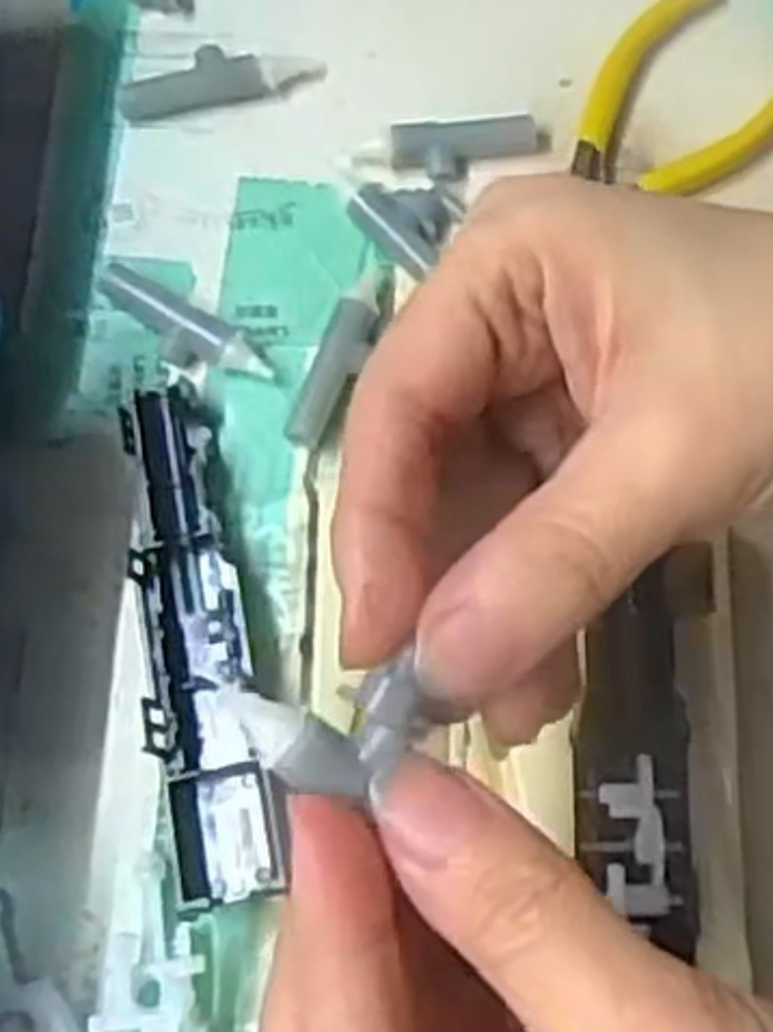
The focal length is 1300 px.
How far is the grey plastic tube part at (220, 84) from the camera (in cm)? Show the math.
Opposite edges: (117, 105), (323, 64)
Physical size ≈ 5.5 cm
Apparent size = √((323 - 117)² + (105 - 64)²) = 210 px
Depth = focal length × physical size / apparent size = 1300 × 5.5 / 210 = 34.0 cm
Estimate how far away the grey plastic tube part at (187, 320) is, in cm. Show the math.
Opposite edges: (99, 276), (275, 378)
Physical size ≈ 4.9 cm
Apparent size = √((275 - 99)² + (378 - 276)²) = 203 px
Depth = focal length × physical size / apparent size = 1300 × 4.9 / 203 = 31.4 cm
